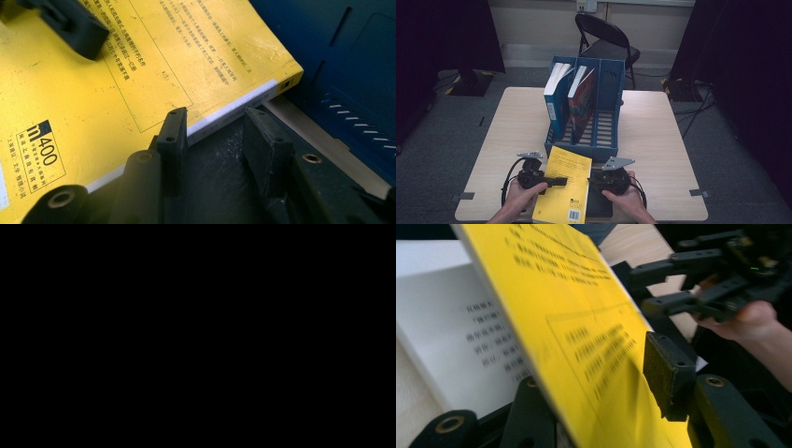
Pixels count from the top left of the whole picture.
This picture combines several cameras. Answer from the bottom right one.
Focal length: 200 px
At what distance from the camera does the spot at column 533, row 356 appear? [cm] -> 6.2 centimeters.
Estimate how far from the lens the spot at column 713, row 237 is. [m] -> 0.200 meters.
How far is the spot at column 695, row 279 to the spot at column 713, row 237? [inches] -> 1.7 inches.
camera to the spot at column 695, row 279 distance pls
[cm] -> 21.5 centimeters.
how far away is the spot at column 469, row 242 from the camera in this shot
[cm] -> 6.3 centimeters.
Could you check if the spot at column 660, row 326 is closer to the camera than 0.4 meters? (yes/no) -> Yes.
